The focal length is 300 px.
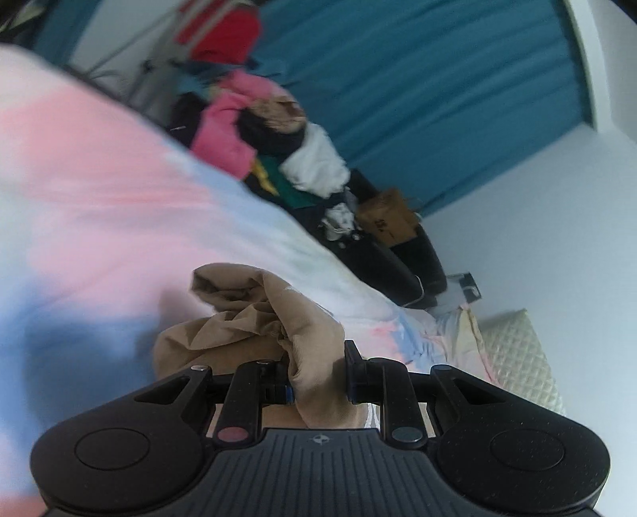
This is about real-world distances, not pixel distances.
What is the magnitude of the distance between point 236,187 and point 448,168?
4.855ft

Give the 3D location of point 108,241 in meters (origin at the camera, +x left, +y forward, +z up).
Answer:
(0.244, 0.278, 0.041)

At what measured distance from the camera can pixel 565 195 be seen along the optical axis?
47.84 inches

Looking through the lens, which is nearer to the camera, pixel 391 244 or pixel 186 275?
pixel 186 275

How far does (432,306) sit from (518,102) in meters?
1.309

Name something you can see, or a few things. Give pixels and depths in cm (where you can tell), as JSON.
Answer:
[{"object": "tan garment", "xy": [254, 329]}, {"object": "blue curtain", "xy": [417, 87], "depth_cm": 121.0}, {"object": "red garment", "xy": [223, 32], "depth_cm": 72.2}, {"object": "pastel tie-dye bedsheet", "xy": [100, 222]}]

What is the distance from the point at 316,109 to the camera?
130.6cm

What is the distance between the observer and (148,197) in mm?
346

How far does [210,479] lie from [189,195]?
0.436 metres

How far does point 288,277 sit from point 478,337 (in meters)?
1.079

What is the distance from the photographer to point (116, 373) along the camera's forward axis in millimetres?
239

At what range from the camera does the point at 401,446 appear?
0.056m

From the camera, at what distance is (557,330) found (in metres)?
1.049

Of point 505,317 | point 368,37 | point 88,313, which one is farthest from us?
point 505,317

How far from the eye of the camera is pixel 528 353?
1074 mm

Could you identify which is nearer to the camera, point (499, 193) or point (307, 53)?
point (307, 53)

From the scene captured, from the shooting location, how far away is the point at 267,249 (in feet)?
1.727

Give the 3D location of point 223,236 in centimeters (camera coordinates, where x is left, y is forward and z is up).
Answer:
(14.8, 43.9, 6.2)
